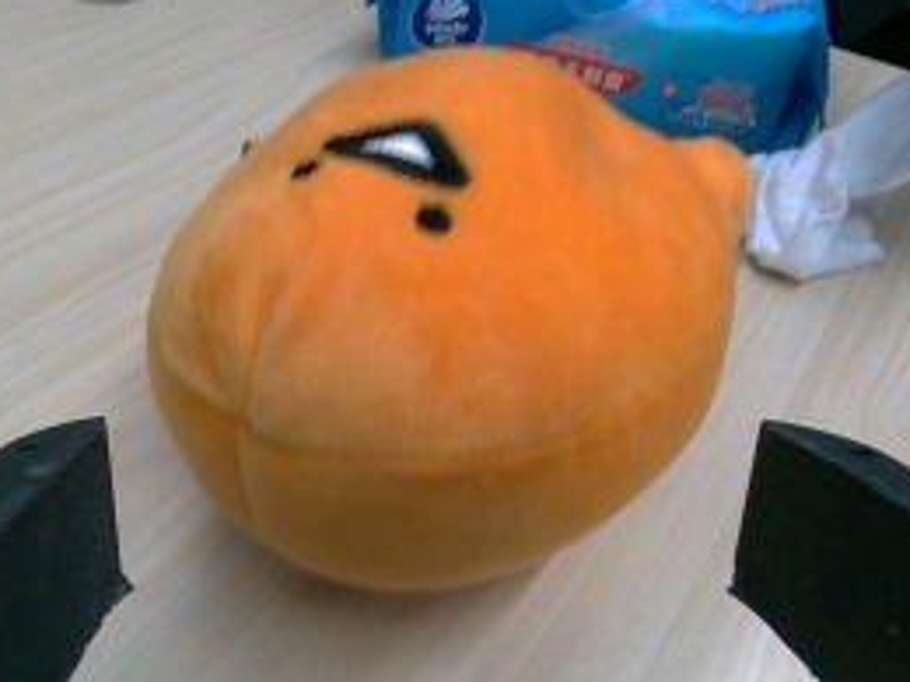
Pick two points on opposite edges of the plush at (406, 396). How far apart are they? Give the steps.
Physical size ≈ 11.0 cm
Edges: (323, 574), (560, 71)
Apparent size = √((560 - 323)² + (574 - 71)²) = 556 px
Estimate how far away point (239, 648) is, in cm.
18.0
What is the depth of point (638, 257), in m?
0.135
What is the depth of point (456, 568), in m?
0.143
